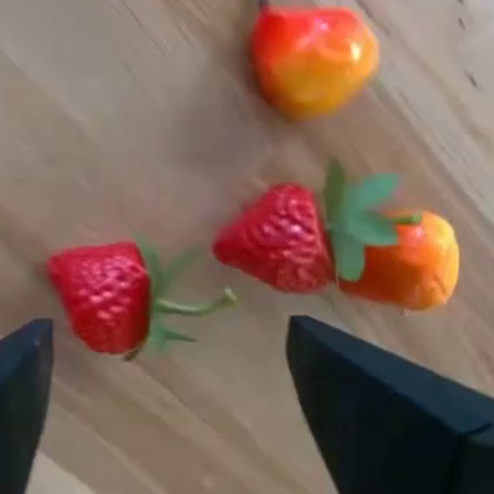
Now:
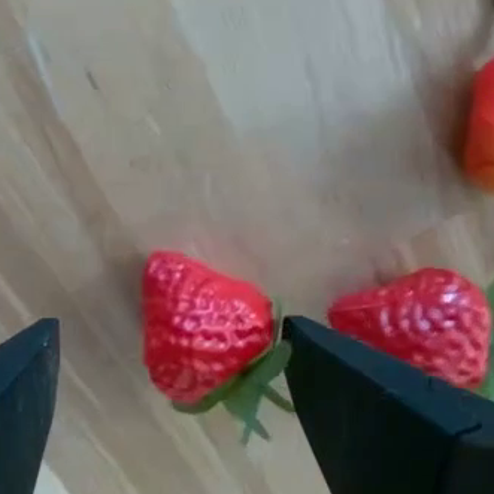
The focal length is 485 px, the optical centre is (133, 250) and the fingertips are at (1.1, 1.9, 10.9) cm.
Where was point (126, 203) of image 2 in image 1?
[25, 214]
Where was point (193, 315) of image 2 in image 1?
[86, 283]
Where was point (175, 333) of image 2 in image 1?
[78, 302]
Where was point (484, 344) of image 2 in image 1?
[315, 227]
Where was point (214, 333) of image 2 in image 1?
[101, 288]
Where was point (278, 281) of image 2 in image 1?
[166, 232]
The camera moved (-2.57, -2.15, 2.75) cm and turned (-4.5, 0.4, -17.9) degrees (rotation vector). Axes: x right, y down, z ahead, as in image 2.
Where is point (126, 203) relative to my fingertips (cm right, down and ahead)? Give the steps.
In image 1: (25, 214)
Lens distortion: small
Without the rotation = (25, 214) rotated by (4.5, -0.4, 17.9) degrees = (43, 143)
Parallax in x = 43 − 126 = -83 px
Pixels from centre = 43 − 133 = -90 px
Depth = (focal length × move right − pixels from centre × move ahead) / parallax = (485 × (-2.57) − (-90) × 2.75) / (-83) = (-1246.45 − (-247.5)) / (-83) = -998.95 / (-83) = 12.0 cm
Right of the camera = (x − centre x) × depth / focal length = (126 − 133) × 12.0 / 485 = -0.2 cm
Down from the camera = (y − centre y) × depth / focal length = (203 − 250) × 12.0 / 485 = -1.2 cm
From the fingertips = (right, down, depth) − fingertips = (-0.2, -1.2, 12.0) − (1.1, 1.9, 10.9) = (-1.3, -3.1, 1.1) cm
Between the fingers? no
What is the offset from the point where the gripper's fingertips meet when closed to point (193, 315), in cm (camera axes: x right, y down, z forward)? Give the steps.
In image 1: (86, 283)
Lens distortion: small
Without the rotation = (86, 283) rotated by (4.5, -0.4, 17.9) degrees = (81, 229)
Parallax in x = 81 − 193 = -112 px
Pixels from centre = 81 − 133 = -52 px
Depth = (focal length × move right − pixels from centre × move ahead) / parallax = (485 × (-2.57) − (-52) × 2.75) / (-112) = (-1246.45 − (-143)) / (-112) = -1103.45 / (-112) = 9.9 cm
Right of the camera = (x − centre x) × depth / focal length = (193 − 133) × 9.9 / 485 = 1.2 cm
Down from the camera = (y − centre y) × depth / focal length = (315 − 250) × 9.9 / 485 = 1.3 cm
From the fingertips = (right, down, depth) − fingertips = (1.2, 1.3, 9.9) − (1.1, 1.9, 10.9) = (0.1, -0.6, -1.0) cm
Between the fingers? yes
